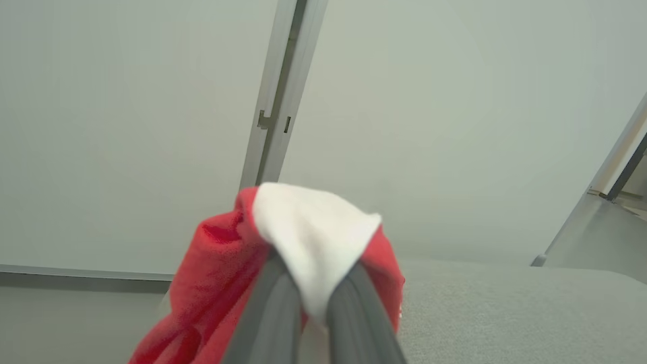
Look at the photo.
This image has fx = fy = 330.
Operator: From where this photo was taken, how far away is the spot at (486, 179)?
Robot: From where the picture was taken, the spot at (486, 179) is about 84.6 cm away.
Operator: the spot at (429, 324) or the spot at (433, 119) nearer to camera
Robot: Of the spot at (429, 324) and the spot at (433, 119), the shallower in depth is the spot at (429, 324).
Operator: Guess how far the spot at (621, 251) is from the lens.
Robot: By my estimate, the spot at (621, 251) is 185.4 cm from the camera.
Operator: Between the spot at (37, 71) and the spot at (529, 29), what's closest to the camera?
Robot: Of the spot at (37, 71) and the spot at (529, 29), nearest the camera position is the spot at (37, 71).
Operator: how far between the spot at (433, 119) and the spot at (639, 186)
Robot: Straight-line distance, the spot at (433, 119) to the spot at (639, 186): 332.2 cm.
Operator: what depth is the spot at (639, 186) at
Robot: In camera coordinates, the spot at (639, 186) has a depth of 290.6 cm.
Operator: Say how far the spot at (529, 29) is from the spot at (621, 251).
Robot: The distance separating the spot at (529, 29) and the spot at (621, 251) is roughly 184.2 cm.
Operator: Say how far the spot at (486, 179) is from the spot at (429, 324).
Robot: The vector from the spot at (486, 179) to the spot at (429, 324) has a length of 54.4 cm.
